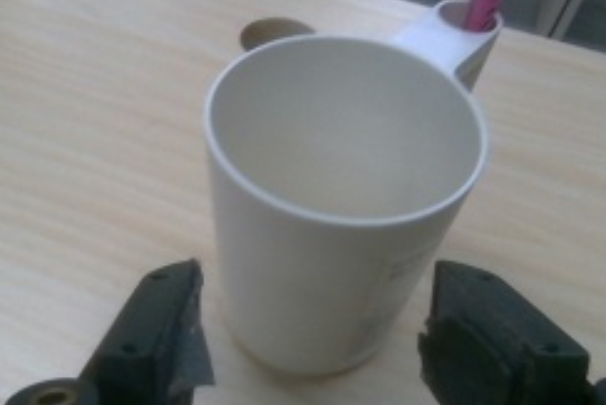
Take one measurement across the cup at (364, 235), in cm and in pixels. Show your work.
True span: about 10.3 cm
Edges: (345, 35), (375, 352)
Span in the image = sqrt((375 - 345)^2 + (352 - 35)^2) = 318 px
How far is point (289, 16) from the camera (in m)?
0.344
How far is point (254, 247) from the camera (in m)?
0.144
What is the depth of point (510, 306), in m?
0.082
